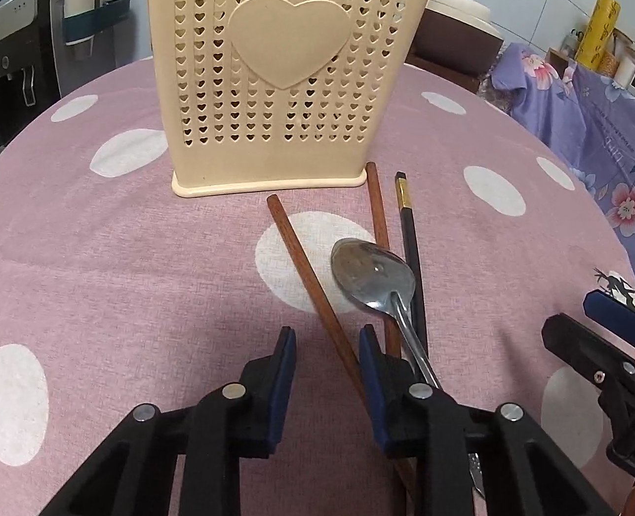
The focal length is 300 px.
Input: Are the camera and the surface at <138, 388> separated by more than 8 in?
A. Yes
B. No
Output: B.
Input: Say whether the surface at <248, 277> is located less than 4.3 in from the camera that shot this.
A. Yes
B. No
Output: B.
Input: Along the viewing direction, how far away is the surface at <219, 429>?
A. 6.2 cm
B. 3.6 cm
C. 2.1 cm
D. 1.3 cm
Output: A.
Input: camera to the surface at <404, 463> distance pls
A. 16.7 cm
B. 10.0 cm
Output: B.
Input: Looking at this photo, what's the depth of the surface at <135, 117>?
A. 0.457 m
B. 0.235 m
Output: B.
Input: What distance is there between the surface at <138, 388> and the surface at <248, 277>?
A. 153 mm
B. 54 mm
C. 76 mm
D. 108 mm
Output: C.
